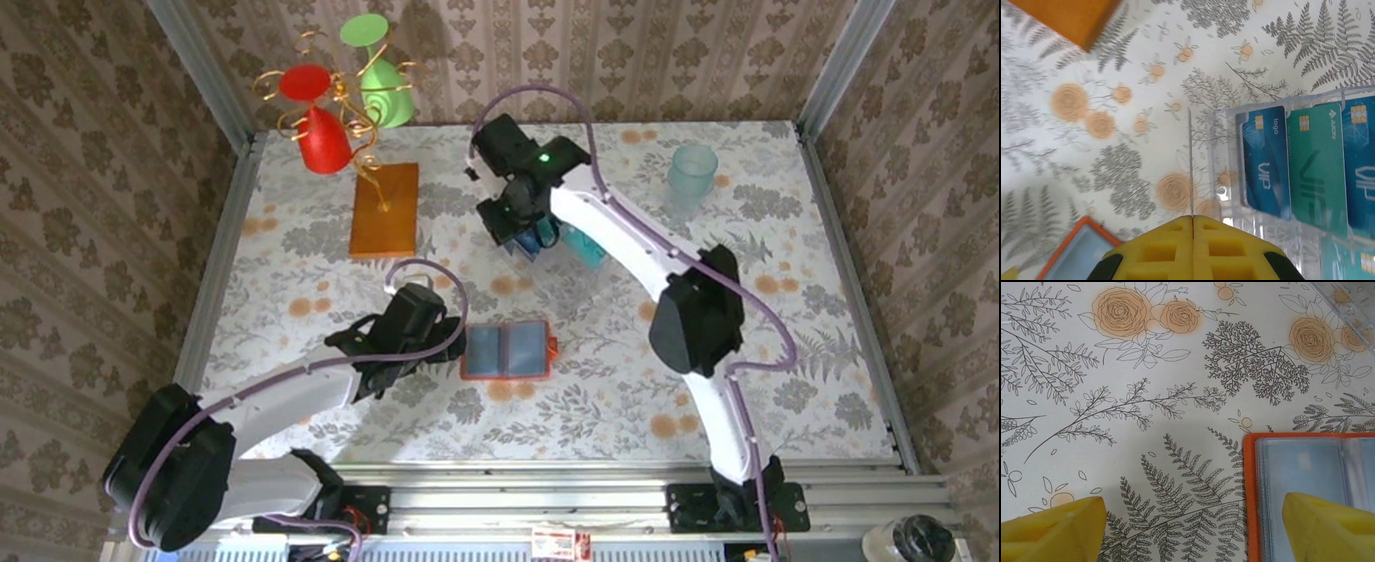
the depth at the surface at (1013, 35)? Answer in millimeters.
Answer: 241
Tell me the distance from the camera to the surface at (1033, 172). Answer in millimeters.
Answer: 242
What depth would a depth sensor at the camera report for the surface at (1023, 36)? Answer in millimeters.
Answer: 241
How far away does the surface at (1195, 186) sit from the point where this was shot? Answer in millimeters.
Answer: 238
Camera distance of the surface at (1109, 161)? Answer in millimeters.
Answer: 240
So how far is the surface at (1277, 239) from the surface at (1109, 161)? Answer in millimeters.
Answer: 193
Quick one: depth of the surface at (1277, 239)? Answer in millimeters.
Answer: 236
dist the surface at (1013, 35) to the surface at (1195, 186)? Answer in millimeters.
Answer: 251
